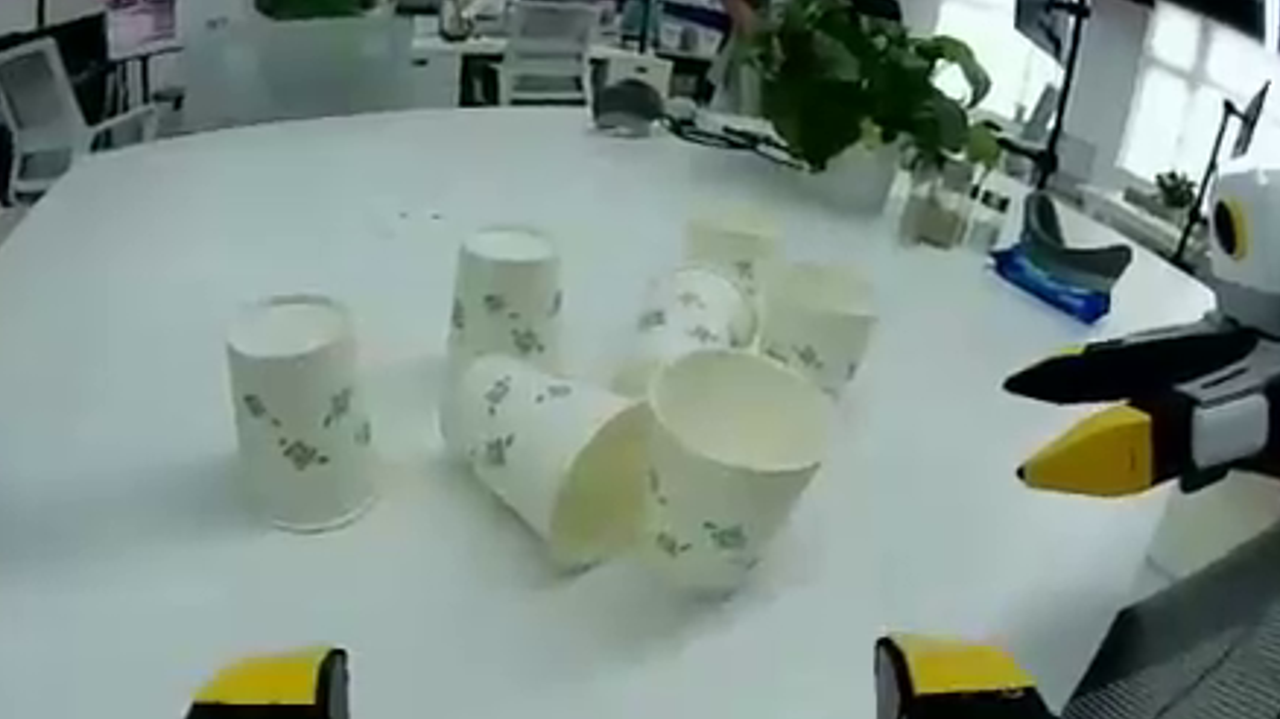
- approx. length of the paper cup at pixel (740,425): 10 cm
- the paper cup at pixel (740,425) width, estimated: 6 cm
- Euclidean distance the plant at pixel (848,74) to the paper cup at pixel (740,425): 62 cm
- the plant at pixel (848,74)-the paper cup at pixel (740,425) closer to camera: the paper cup
